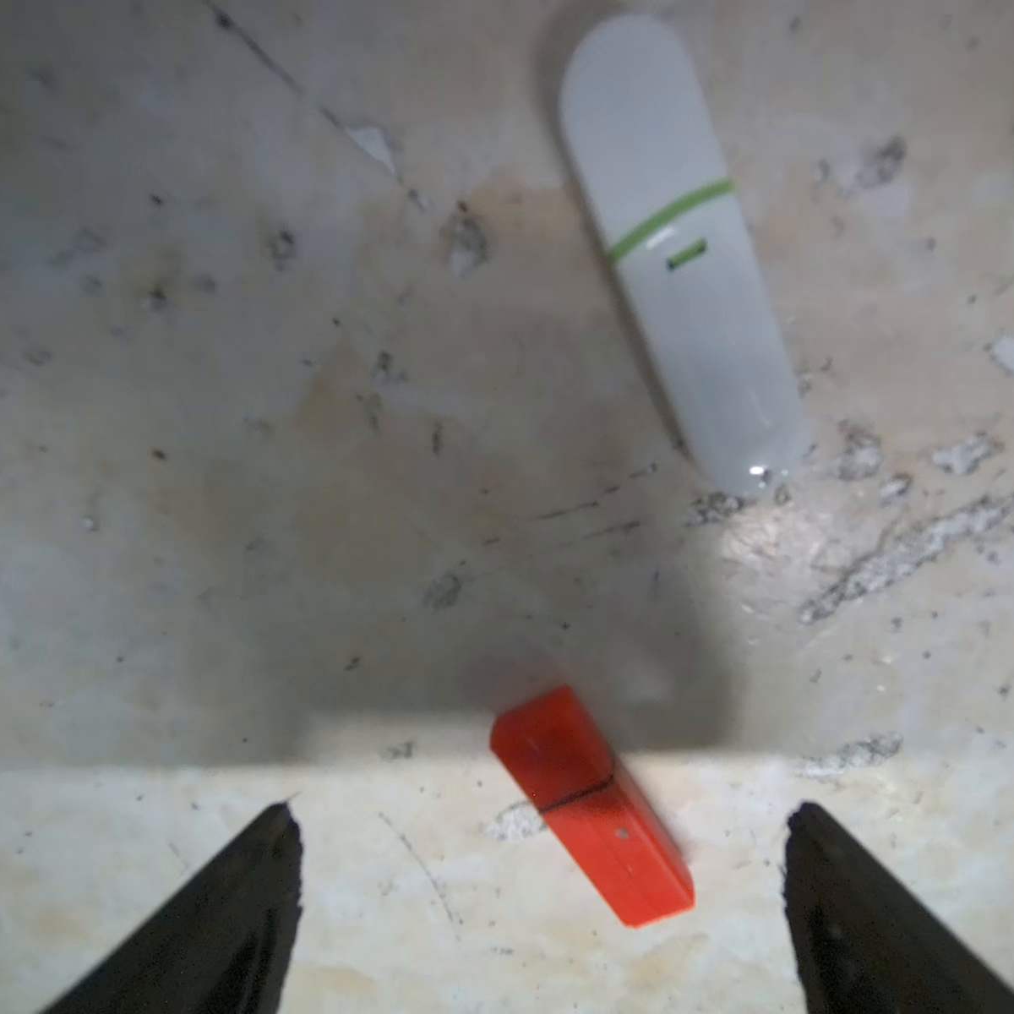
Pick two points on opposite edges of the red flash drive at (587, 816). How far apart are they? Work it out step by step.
Real size ≈ 1.8 cm
Opposite edges: (557, 837), (636, 784)
Size in pixels = √((636 - 557)² + (837 - 784)²) = 95 px
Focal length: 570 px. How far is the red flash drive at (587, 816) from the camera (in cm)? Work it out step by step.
Distance = focal length · real size / size in pixels = 570 · 1.8 / 95 = 10.8 cm
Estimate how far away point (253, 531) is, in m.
0.092
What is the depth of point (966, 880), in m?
0.125
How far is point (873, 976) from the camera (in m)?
0.071
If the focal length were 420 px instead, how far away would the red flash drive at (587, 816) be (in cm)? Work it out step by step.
Distance = focal length · real size / size in pixels = 420 · 1.8 / 95 = 8.0 cm
